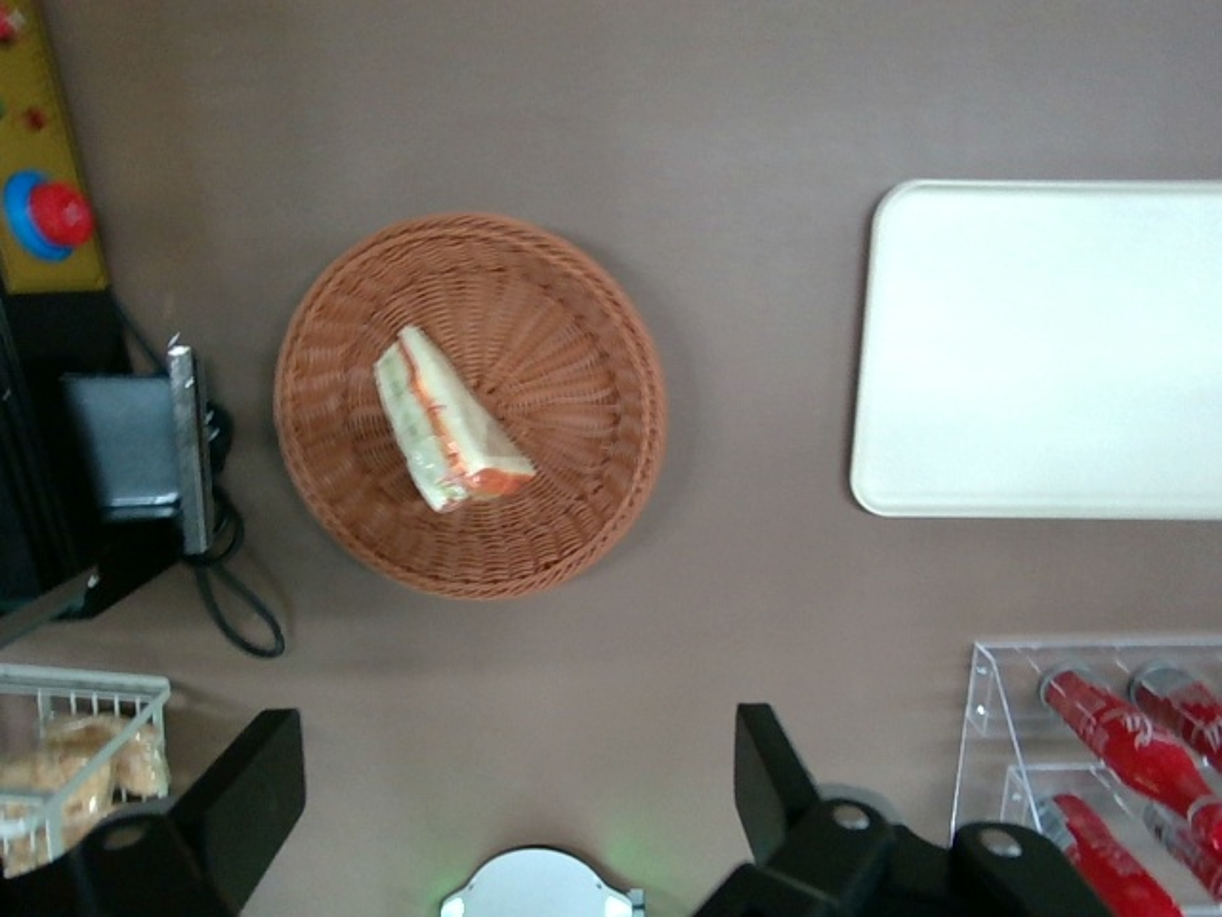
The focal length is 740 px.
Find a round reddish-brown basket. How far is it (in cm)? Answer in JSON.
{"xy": [575, 383], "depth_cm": 58.7}
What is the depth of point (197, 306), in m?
0.588
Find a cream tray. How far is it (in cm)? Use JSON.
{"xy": [1041, 344], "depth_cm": 59.3}
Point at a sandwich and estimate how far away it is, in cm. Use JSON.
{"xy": [449, 423], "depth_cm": 50.9}
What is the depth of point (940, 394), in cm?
60.3
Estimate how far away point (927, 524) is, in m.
0.636
